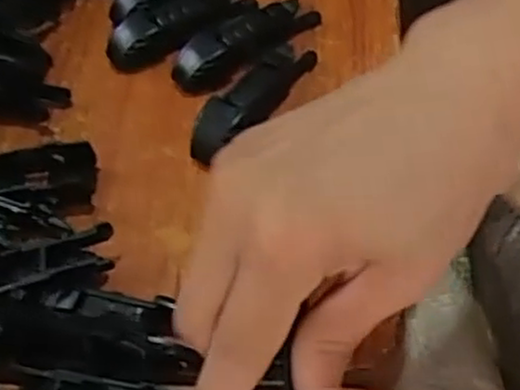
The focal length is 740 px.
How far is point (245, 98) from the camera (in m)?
0.310
